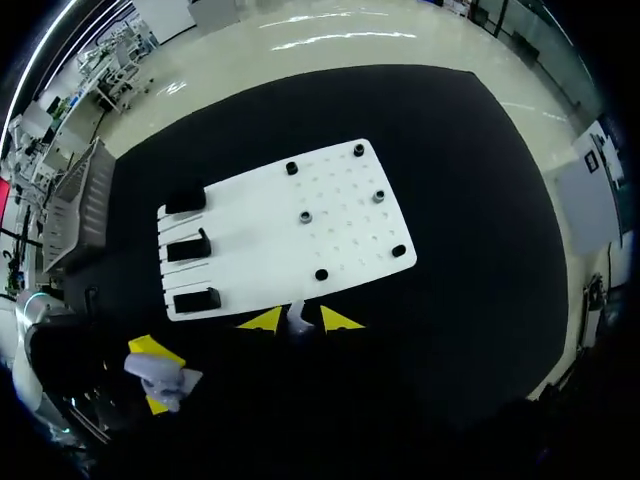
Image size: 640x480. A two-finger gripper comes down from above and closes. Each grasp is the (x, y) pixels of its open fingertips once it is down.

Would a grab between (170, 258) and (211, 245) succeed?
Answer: No

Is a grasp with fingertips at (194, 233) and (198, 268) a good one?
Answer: Yes

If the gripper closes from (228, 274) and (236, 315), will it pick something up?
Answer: No

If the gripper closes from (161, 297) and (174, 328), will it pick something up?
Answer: No

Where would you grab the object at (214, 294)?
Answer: [[198, 282], [206, 320]]

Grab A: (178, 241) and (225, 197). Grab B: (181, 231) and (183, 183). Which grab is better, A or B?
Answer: B

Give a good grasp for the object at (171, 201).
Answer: [[191, 186], [191, 221]]

